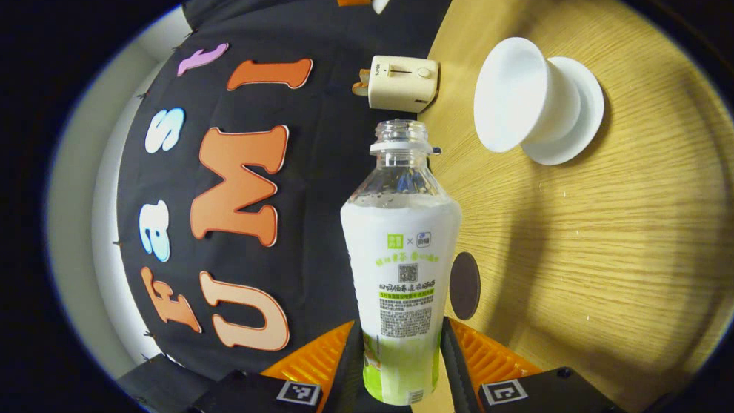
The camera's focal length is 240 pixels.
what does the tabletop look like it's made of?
It looks like light wood or a wood-grain laminate.
From this vantage point, how far off is the dark round coaster at (464, 285)?
296 mm
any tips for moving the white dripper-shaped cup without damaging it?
Grip gently, don't drop it
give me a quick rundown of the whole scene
A gripper with orange fingers is holding an open clear bottle with a white and green label over a wood-look table. A white cup-like piece with a wide base, a small cream toaster and a dark round disc are on the table. Behind it is a black backdrop with colorful letters on it, including big orange ones reading UMI.
